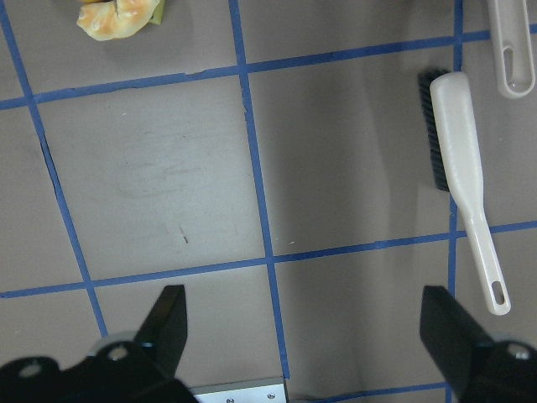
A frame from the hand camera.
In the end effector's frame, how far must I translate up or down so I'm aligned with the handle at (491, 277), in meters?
Down 0.103 m
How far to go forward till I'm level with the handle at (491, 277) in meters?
0.267 m
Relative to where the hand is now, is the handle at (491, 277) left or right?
Right
